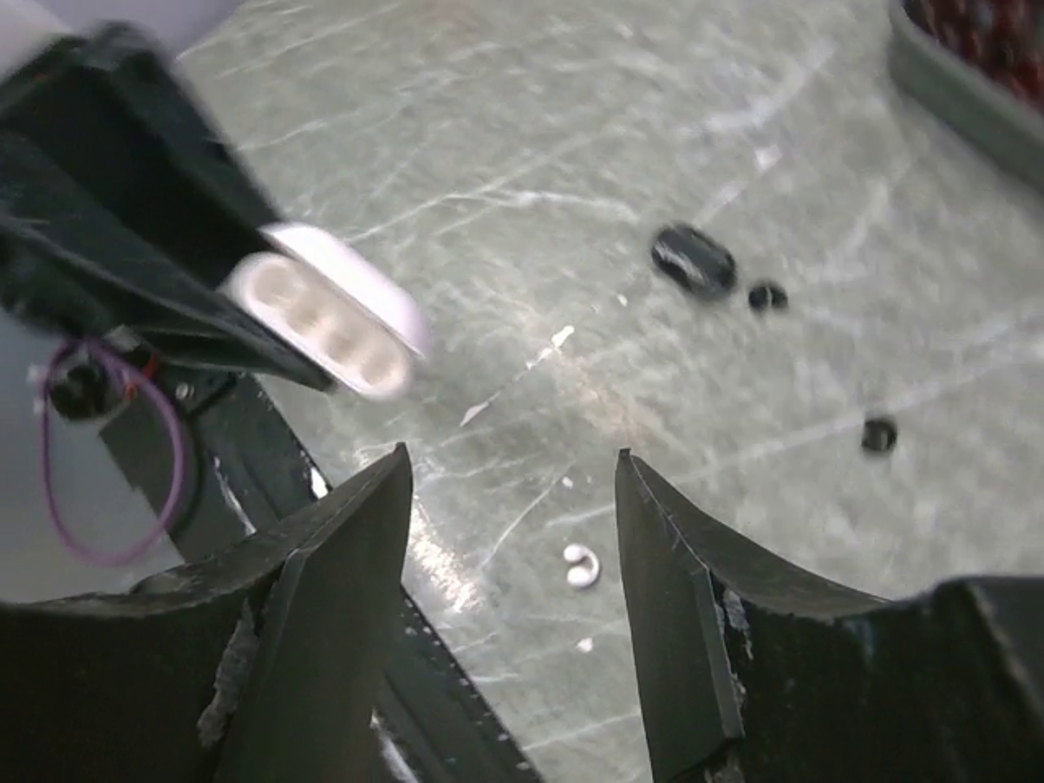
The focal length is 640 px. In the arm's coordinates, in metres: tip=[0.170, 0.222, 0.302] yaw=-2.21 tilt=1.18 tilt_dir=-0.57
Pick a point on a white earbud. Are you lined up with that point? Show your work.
White earbud: pixel (584, 571)
Going straight down, the gripper lands at: (613, 546)
Error right in the image ≈ -0.019 m
Error up in the image ≈ -0.017 m
Image right, in the arm's axes = (cos(yaw), sin(yaw)) = (cos(-2.21), sin(-2.21)) = (-0.597, -0.803)
Image up, in the arm's axes = (-sin(yaw), cos(yaw)) = (0.803, -0.597)
Move = error right × image right + error up × image up = -0.019 × (-0.597, -0.803) + (-0.017) × (0.803, -0.597) = (-0.002, 0.025) m
New position = tip + move = (0.170, 0.222) + (-0.002, 0.025) = (0.168, 0.247) m
Distance to move = √((-0.002)² + 0.025²) = 0.025 m
Lined up (within 0.02 m)? 0.025 ≥ 0.02, so no
